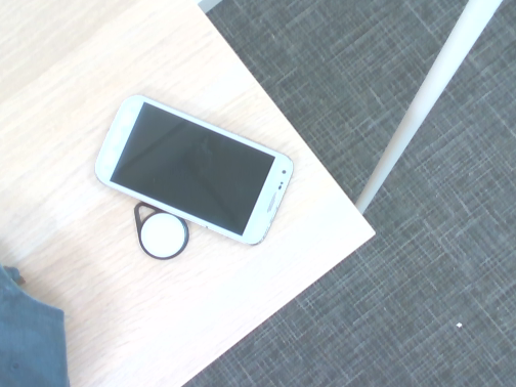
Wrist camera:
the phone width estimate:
0.070 meters.
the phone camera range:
0.439 meters.
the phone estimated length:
0.131 meters.
